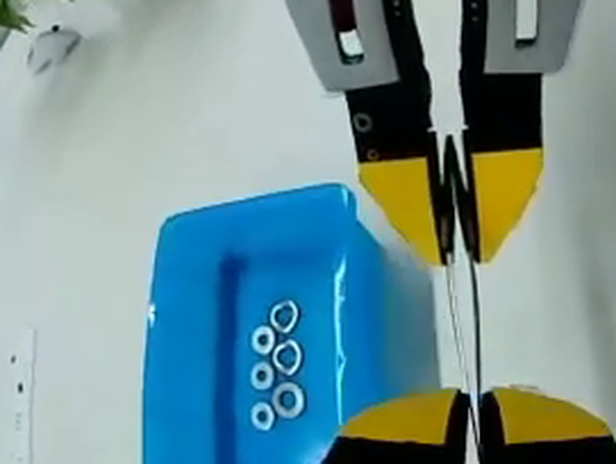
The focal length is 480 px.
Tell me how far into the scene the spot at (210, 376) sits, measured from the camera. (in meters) about 0.274 meters
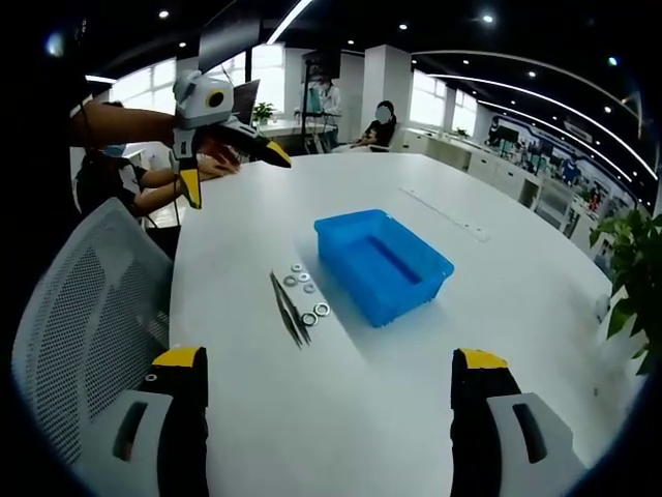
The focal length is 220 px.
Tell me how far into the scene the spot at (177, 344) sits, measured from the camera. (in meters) about 0.189 meters
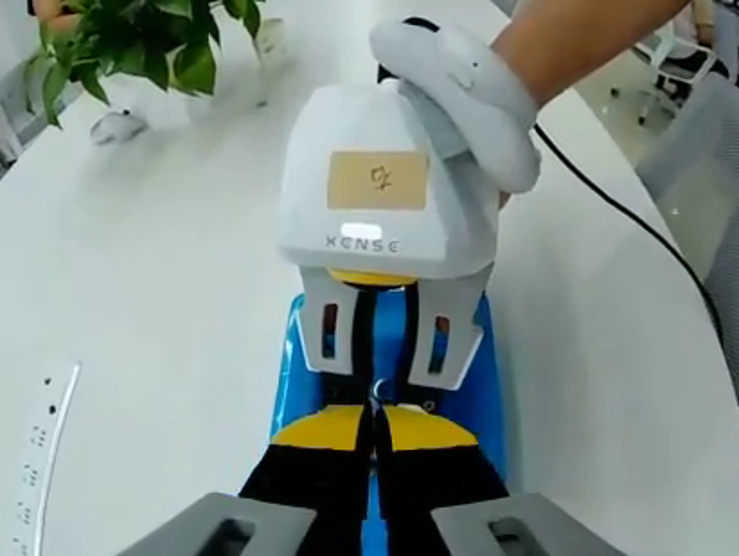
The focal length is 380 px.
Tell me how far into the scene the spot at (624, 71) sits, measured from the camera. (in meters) about 2.000 meters
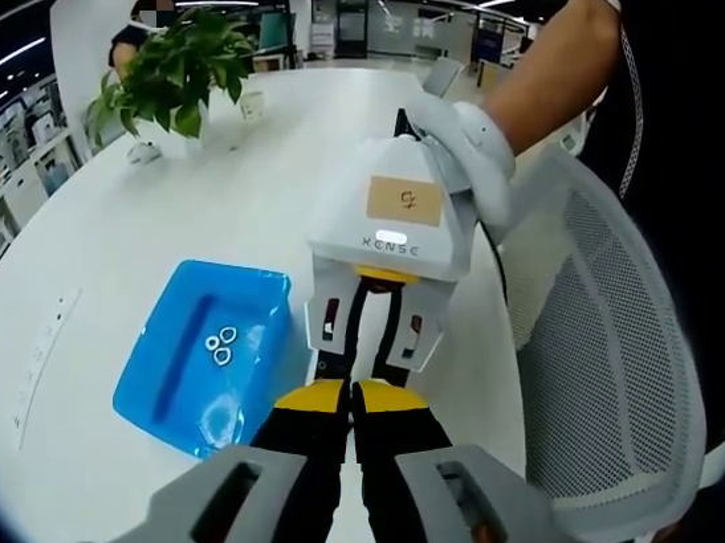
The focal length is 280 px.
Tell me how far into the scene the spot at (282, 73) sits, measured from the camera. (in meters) about 1.214 meters
